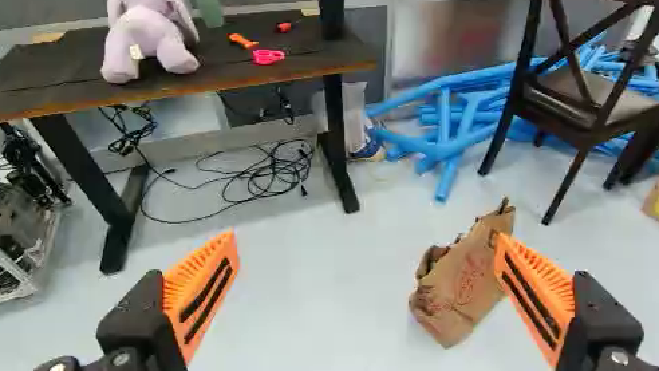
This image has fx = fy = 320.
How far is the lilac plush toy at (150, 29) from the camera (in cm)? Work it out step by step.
Physical size ≈ 22.0 cm
Edges: (110, 31), (194, 27)
Apparent size = √((194 - 110)² + (31 - 27)²) = 84 px
Depth = focal length · physical size / apparent size = 320 · 22.0 / 84 = 83.8 cm
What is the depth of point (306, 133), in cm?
176.3
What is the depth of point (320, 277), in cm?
112.9
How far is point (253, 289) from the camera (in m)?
1.092
